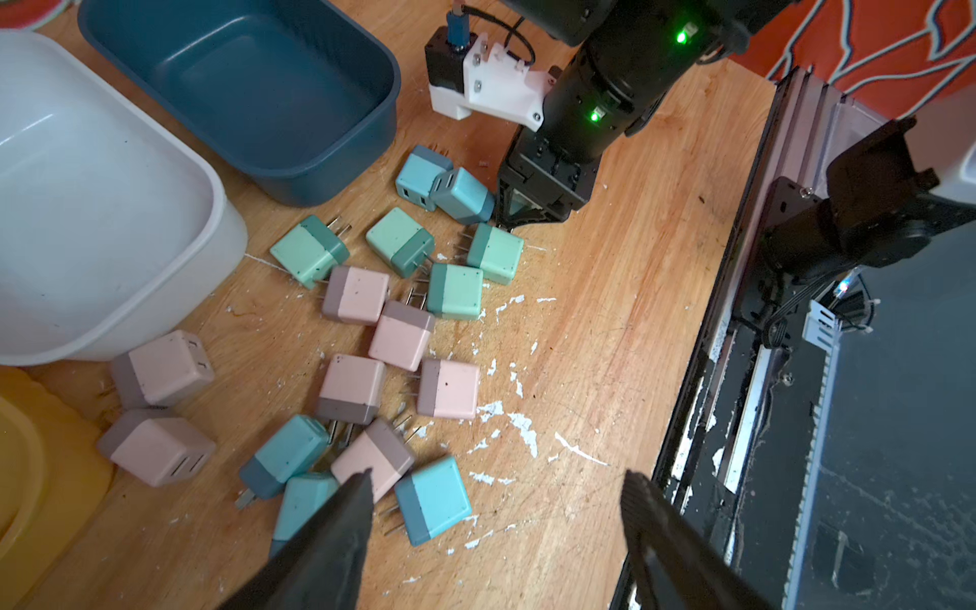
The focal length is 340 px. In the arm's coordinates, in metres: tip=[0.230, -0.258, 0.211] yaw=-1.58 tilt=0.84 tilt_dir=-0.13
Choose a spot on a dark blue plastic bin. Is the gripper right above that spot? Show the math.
Dark blue plastic bin: at (272, 74)
Going straight down, the gripper lands at: (460, 451)
Error right in the picture ≈ -0.206 m
Error up in the picture ≈ 0.336 m
Picture right, in the arm's axes = (cos(yaw), sin(yaw)) = (cos(-1.58), sin(-1.58)) = (-0.009, -1.000)
Picture up, in the arm's axes = (-sin(yaw), cos(yaw)) = (1.000, -0.009)
Move = error right × picture right + error up × picture up = -0.206 × (-0.009, -1.000) + 0.336 × (1.000, -0.009) = (0.338, 0.203) m
New position = tip + move = (0.230, -0.258) + (0.338, 0.203) = (0.568, -0.055) m
Length of the move = √(0.338² + 0.203²) = 0.394 m
Lined up (within 0.02 m)? 0.394 ≥ 0.02, so no
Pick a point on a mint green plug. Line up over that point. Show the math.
Mint green plug: at (452, 288)
Going straight down, the gripper lands at: (460, 451)
Error right in the picture ≈ -0.012 m
Error up in the picture ≈ 0.120 m
Picture right, in the arm's axes = (cos(yaw), sin(yaw)) = (cos(-1.58), sin(-1.58)) = (-0.009, -1.000)
Picture up, in the arm's axes = (-sin(yaw), cos(yaw)) = (1.000, -0.009)
Move = error right × picture right + error up × picture up = -0.012 × (-0.009, -1.000) + 0.120 × (1.000, -0.009) = (0.120, 0.011) m
New position = tip + move = (0.230, -0.258) + (0.120, 0.011) = (0.350, -0.247) m
Length of the move = √(0.120² + 0.011²) = 0.121 m
Lined up before moving (within 0.02 m)? 0.121 ≥ 0.02, so no
